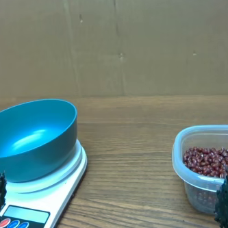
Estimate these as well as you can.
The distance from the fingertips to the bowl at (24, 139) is 358 millimetres.
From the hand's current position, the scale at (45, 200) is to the left.
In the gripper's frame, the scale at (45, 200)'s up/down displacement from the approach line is 176 millimetres down.
